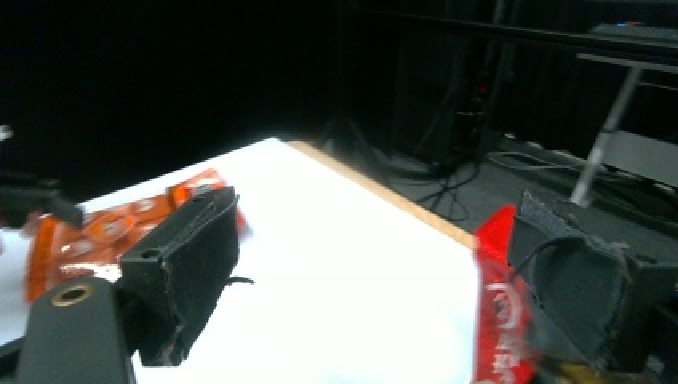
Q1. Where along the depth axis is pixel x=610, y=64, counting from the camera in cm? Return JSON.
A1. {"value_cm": 165.6}

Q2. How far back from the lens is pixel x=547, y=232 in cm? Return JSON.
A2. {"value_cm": 8.2}

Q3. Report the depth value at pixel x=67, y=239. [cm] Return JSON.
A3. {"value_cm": 45.3}

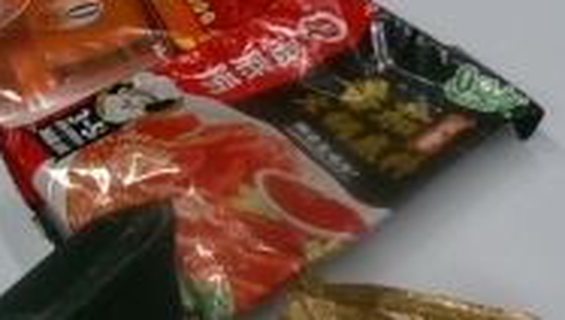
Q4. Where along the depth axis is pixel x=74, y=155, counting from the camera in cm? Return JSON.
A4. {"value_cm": 28.0}

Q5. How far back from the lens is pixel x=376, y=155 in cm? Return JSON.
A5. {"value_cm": 28.9}

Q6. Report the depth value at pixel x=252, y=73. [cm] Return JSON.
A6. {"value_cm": 33.2}

